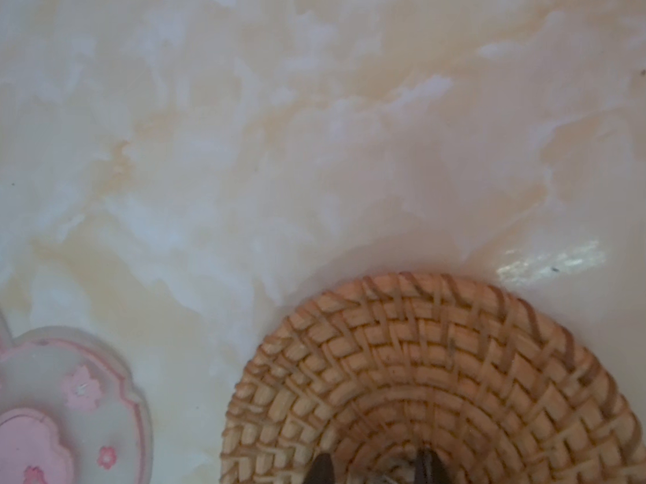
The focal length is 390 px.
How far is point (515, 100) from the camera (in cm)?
9.2
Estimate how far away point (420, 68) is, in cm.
9.6
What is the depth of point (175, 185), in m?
0.112
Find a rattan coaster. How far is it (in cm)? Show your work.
Location: (438, 401)
Edges: (222, 443), (644, 443)
Size in the image = 644 − 222 = 422 px
Real size ≈ 10.4 cm
Distance = focal length × real size ÷ size in the image = 390 × 10.4 ÷ 422 = 9.6 cm
